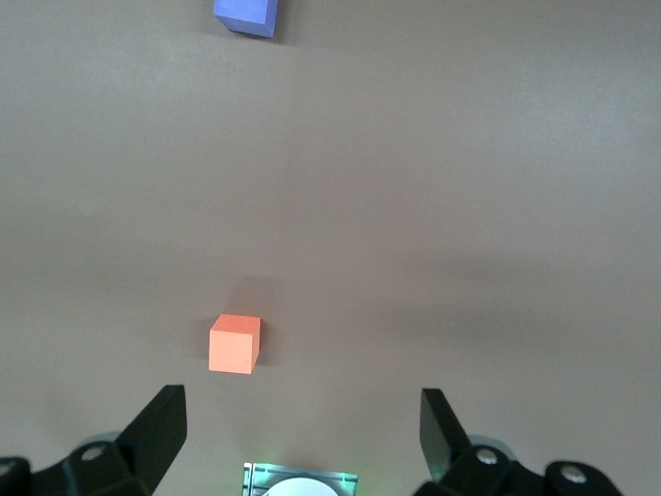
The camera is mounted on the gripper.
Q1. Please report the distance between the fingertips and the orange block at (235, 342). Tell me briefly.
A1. The fingertips are 419 millimetres from the orange block at (235, 342).

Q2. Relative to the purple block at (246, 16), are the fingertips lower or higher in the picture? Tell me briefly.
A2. The fingertips are lower in the picture.

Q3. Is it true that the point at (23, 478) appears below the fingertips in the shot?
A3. Yes.

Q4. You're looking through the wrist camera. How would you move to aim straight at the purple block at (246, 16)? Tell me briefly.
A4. It needs 84 millimetres left and 289 millimetres up.

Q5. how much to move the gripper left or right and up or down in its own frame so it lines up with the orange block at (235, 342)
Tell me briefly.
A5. Move the gripper 121 millimetres left and 115 millimetres down.

